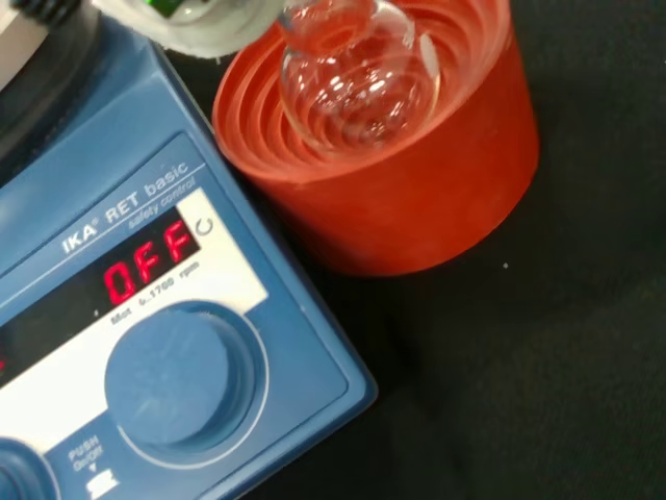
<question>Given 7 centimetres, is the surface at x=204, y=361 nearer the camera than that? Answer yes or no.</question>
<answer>No</answer>
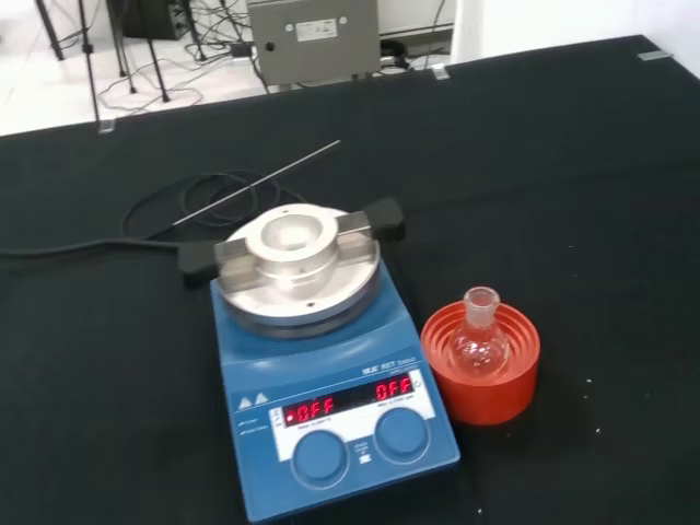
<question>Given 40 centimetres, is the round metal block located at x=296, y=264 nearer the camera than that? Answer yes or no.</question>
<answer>No</answer>
